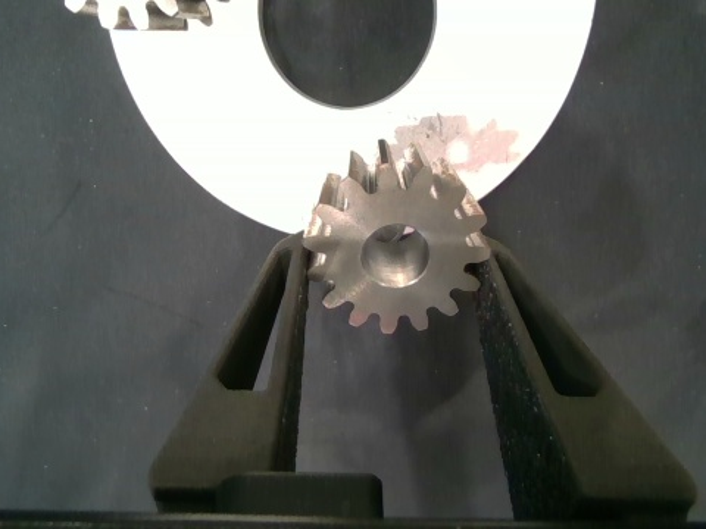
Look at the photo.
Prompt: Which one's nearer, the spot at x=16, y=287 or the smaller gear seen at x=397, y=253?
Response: It's the smaller gear seen at x=397, y=253.

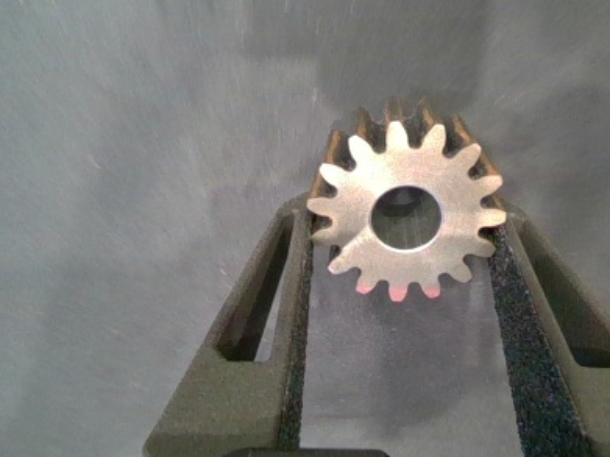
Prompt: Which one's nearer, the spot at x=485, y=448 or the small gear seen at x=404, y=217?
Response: It's the small gear seen at x=404, y=217.

